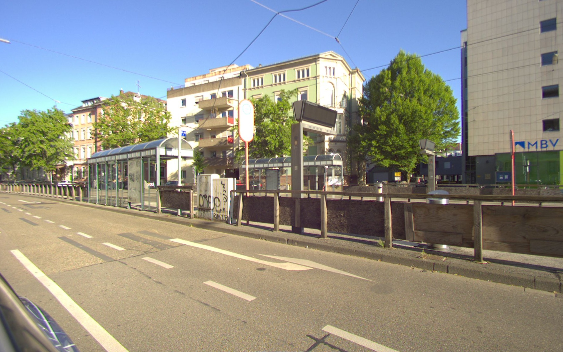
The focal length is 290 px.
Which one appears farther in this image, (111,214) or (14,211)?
(14,211)

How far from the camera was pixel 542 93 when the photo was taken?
29662mm

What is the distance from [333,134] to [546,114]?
3352 cm

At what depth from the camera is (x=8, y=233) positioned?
8.52 metres

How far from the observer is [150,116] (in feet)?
158

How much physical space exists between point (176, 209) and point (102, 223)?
245cm

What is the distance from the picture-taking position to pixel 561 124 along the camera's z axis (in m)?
32.0

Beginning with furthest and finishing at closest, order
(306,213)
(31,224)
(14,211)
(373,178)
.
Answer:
1. (373,178)
2. (14,211)
3. (31,224)
4. (306,213)

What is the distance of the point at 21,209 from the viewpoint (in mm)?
14993

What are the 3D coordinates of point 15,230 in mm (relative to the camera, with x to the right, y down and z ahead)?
(-7862, 1621, 8808)

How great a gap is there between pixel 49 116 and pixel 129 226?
203 ft

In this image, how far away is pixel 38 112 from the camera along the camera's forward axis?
5456 centimetres

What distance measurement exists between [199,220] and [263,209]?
111 inches

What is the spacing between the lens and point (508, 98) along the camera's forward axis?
1237 inches

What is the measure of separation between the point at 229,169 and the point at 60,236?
34.1 meters

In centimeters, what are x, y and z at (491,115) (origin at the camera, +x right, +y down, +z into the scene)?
(2375, -643, 3237)

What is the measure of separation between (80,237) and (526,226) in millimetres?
9247

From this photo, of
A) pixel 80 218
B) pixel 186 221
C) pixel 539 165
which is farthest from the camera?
pixel 539 165

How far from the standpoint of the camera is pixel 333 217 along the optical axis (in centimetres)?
635

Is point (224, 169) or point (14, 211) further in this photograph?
point (224, 169)

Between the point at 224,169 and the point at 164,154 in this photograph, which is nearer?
the point at 164,154

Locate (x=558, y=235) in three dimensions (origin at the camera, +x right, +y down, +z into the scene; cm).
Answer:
(386, 82, 402)

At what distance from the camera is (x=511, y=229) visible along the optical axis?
437 cm
